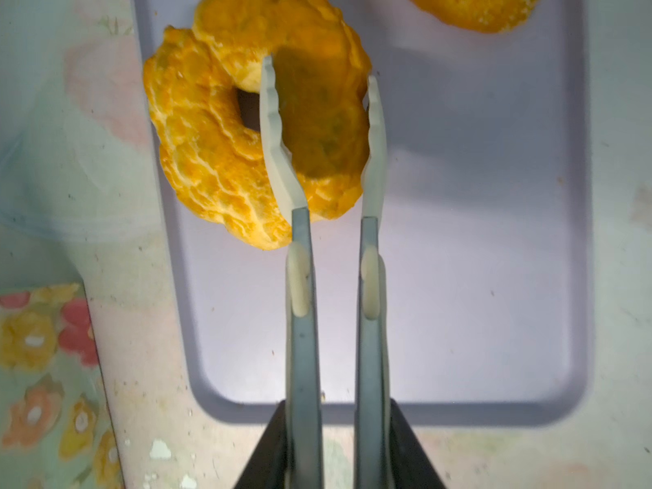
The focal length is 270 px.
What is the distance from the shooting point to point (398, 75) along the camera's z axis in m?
0.175

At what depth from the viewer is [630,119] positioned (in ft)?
0.518

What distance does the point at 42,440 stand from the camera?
189 millimetres

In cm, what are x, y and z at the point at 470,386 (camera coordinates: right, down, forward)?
(9.8, 9.0, 18.0)

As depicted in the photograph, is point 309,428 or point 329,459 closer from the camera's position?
point 309,428

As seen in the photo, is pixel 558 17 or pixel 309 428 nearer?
pixel 309 428

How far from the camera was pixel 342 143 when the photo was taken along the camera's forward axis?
0.135 m

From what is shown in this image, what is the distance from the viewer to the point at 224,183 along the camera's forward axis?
0.142 m

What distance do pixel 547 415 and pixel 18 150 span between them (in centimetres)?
43.5

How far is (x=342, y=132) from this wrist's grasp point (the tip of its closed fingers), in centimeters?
11.3

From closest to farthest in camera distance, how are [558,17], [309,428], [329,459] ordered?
[309,428], [558,17], [329,459]

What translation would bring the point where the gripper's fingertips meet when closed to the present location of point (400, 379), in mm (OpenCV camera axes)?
(50, 34, 96)

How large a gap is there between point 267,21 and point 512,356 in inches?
8.91

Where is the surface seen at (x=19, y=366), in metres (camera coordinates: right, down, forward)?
(-0.202, 0.075, 0.185)

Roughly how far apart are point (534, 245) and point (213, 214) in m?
0.192

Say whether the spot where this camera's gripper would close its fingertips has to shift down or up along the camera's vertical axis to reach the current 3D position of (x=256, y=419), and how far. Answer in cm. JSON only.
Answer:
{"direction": "down", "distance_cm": 6.9}

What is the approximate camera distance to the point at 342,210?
0.468 feet

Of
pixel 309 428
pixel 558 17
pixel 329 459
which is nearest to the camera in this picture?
pixel 309 428

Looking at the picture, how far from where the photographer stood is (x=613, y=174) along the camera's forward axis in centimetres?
16.1

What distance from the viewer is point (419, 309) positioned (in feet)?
0.596

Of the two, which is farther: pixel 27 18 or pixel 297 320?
pixel 27 18

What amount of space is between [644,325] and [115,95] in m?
0.389

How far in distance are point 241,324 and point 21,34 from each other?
10.63 inches

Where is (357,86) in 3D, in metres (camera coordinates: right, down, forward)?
(0.016, -0.072, 0.137)

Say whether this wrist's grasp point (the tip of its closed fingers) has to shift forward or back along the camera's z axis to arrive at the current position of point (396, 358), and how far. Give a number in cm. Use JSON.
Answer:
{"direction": "forward", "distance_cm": 9.5}

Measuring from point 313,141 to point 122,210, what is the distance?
18.0cm

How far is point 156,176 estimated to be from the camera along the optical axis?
208 mm
